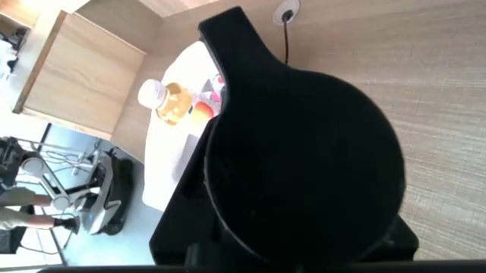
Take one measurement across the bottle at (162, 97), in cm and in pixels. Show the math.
Actual size ≈ 7.5 cm
Edge pixels: (143, 84), (187, 113)
Apparent size = √((187 - 143)² + (113 - 84)²) = 53 px
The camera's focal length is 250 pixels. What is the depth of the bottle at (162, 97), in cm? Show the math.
Depth = focal length · actual size / apparent size = 250 · 7.5 / 53 = 35.4 cm
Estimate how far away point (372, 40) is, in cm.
37.3
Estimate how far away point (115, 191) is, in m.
1.886
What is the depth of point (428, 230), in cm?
26.0
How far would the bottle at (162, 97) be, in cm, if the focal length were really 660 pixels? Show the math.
Depth = focal length · actual size / apparent size = 660 · 7.5 / 53 = 93.4 cm
